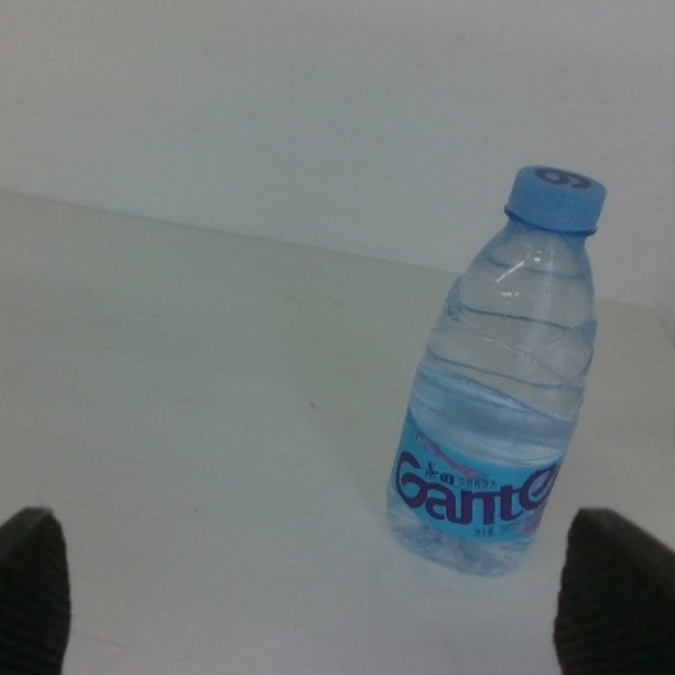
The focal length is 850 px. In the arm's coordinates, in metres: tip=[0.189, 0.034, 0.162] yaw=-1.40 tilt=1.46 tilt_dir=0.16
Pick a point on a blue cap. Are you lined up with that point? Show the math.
Blue cap: at (557, 197)
Going straight down, the gripper lands: below the picture
Offset right in the picture ~ 0.088 m
Offset up in the picture ~ 0.188 m
Picture right, in the arm's axes = (cos(yaw), sin(yaw)) = (cos(-1.40), sin(-1.40)) = (0.170, -0.985)
Picture up, in the arm's axes = (-sin(yaw), cos(yaw)) = (0.985, 0.170)
Move = offset right * picture right + offset up * picture up = 0.088 * (0.170, -0.985) + 0.188 * (0.985, 0.170) = (0.200, -0.055) m
Goal = tip + move = (0.189, 0.034) + (0.200, -0.055) = (0.389, -0.021) m
Distance to move = sqrt(0.200**2 + (-0.055)**2) = 0.207 m
Lined up (within 0.02 m)? 0.207 >= 0.02, so no
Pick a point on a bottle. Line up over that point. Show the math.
Bottle: at (503, 368)
Going straight down, the gripper lands: below the picture
Offset right in the picture ~ 0.085 m
Offset up in the picture ~ 0.183 m
Picture right, in the arm's axes = (cos(yaw), sin(yaw)) = (cos(-1.40), sin(-1.40)) = (0.170, -0.985)
Picture up, in the arm's axes = (-sin(yaw), cos(yaw)) = (0.985, 0.170)
Move = offset right * picture right + offset up * picture up = 0.085 * (0.170, -0.985) + 0.183 * (0.985, 0.170) = (0.195, -0.053) m
Goal = tip + move = (0.189, 0.034) + (0.195, -0.053) = (0.384, -0.019) m
Distance to move = sqrt(0.195**2 + (-0.053)**2) = 0.202 m
Lined up already (within 0.02 m)? 0.202 >= 0.02, so no
